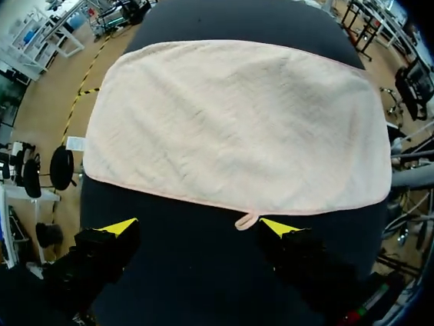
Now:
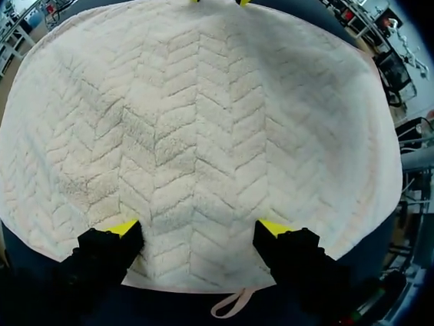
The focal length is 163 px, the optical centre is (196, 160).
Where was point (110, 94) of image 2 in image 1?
[196, 107]
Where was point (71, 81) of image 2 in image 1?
[169, 94]
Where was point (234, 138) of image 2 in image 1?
[253, 131]
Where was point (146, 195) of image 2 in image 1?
[213, 152]
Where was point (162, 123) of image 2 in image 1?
[222, 123]
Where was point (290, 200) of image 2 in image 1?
[279, 162]
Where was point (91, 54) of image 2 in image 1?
[179, 80]
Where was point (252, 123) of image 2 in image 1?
[262, 125]
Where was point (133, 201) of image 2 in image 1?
[207, 154]
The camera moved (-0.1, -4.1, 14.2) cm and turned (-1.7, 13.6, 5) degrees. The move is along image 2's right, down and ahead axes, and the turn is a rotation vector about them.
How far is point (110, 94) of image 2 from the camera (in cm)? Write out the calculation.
Match in image 1: (196, 107)
Lens distortion: too large to triangulate
Depth by eye ≈ 10.9 cm
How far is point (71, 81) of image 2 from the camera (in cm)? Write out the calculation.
Match in image 1: (169, 94)
Lens distortion: too large to triangulate
Depth by eye ≈ 11.0 cm
